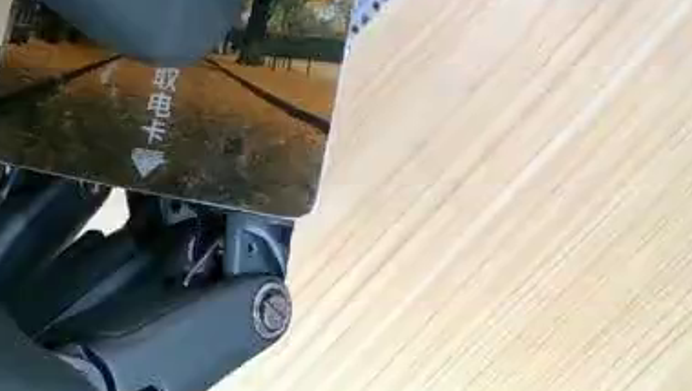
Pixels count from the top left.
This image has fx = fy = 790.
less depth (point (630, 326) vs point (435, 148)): Point (435, 148)
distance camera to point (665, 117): 283mm
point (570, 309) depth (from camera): 301mm
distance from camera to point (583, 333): 308mm
